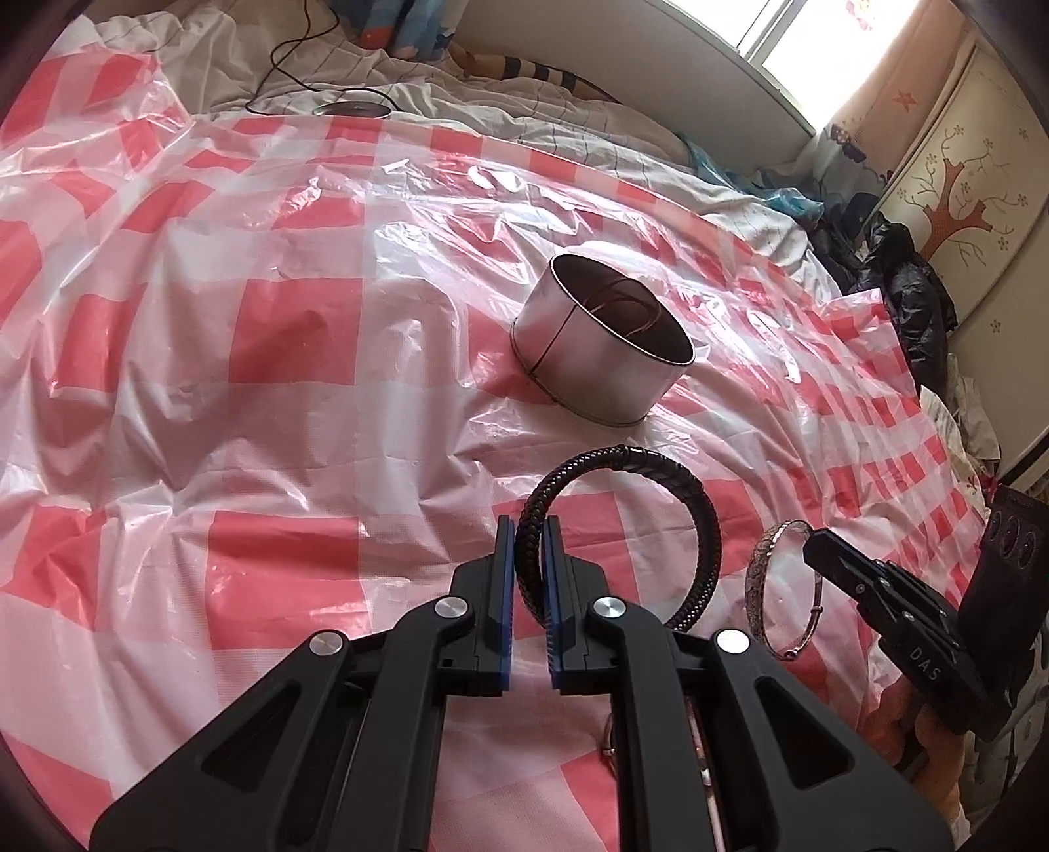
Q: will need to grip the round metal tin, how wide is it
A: 3.5 inches.
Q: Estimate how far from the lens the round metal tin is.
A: 7.3 inches.
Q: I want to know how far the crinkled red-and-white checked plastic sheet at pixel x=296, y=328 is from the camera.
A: 5.8 inches.
